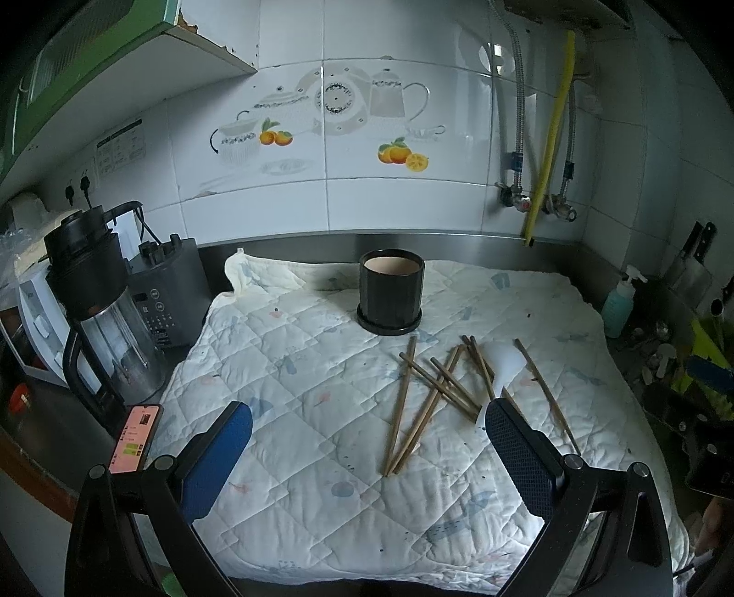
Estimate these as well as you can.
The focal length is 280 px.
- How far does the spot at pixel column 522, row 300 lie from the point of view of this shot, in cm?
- About 54.2 cm
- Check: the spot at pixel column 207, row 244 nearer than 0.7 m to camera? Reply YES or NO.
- YES
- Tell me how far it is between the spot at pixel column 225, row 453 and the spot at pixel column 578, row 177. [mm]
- About 796 mm
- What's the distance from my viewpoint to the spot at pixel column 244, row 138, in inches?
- About 16.8 in
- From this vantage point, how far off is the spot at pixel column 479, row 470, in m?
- About 0.266 m
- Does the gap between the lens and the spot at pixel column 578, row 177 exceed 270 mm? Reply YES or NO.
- YES
